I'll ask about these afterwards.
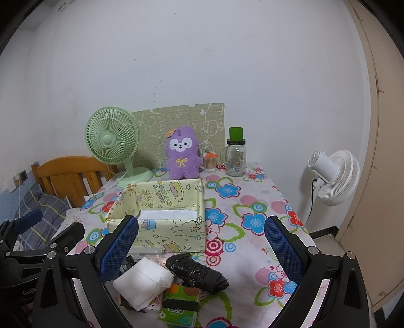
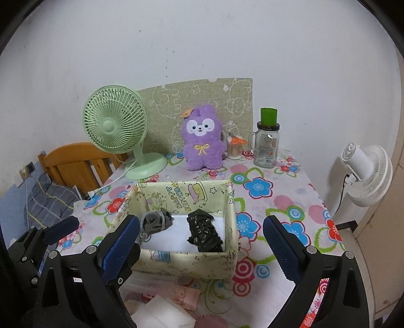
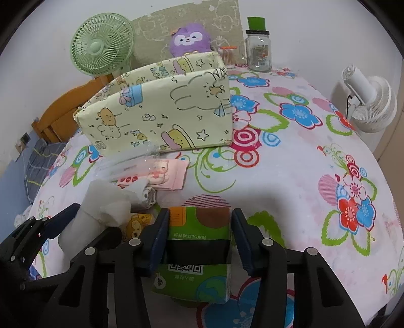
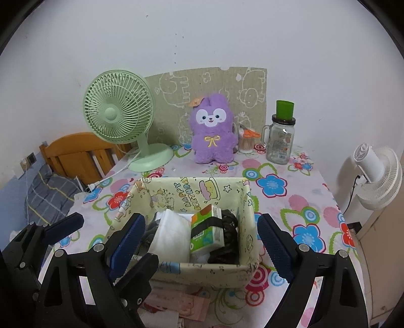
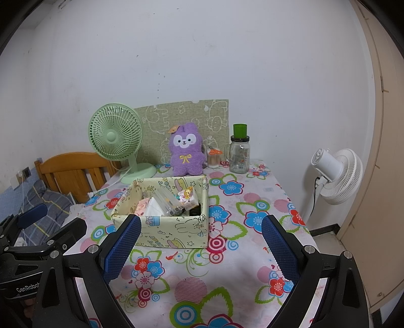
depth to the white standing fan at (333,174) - 0.519m.
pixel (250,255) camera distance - 0.267m.
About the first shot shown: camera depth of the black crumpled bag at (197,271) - 0.215m.
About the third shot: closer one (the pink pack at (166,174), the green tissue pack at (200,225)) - The green tissue pack.
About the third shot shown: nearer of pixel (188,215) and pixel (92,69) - Pixel (188,215).
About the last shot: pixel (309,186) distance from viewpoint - 0.765m.
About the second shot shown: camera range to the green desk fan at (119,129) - 0.374m.
